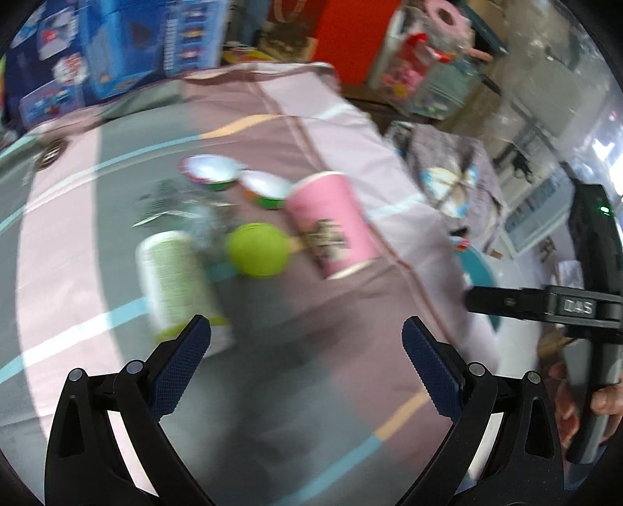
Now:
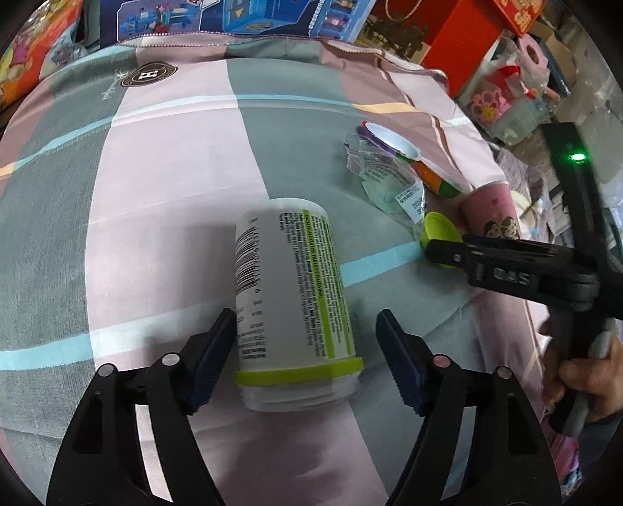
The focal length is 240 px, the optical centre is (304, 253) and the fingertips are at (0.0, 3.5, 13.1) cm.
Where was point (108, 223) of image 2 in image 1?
[22, 290]
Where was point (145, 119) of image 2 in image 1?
[40, 205]
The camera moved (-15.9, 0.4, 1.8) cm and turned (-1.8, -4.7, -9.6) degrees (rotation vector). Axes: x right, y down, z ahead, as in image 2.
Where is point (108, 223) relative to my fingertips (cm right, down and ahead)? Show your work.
Match in image 1: (22, 290)
Lens distortion: too large to triangulate
Estimated depth ≈ 11.8 cm
Right of the camera ≈ -13.0 cm
Down from the camera ≈ -2.0 cm
From the fingertips = (right, down, depth) - fingertips = (-13.0, -2.0, 11.8) - (0.0, 3.5, 13.1) = (-13.0, -5.5, -1.3) cm
If I closed now, would that point be between the fingertips? no
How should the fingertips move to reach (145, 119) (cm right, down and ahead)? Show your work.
Match in image 1: (40, 205)
Lens distortion: too large to triangulate
Estimated depth ≈ 16.4 cm
Right of the camera ≈ -15.2 cm
Down from the camera ≈ -12.7 cm
From the fingertips = (right, down, depth) - fingertips = (-15.2, -12.7, 16.4) - (0.0, 3.5, 13.1) = (-15.2, -16.2, 3.3) cm
If I closed now, would that point be between the fingertips? no
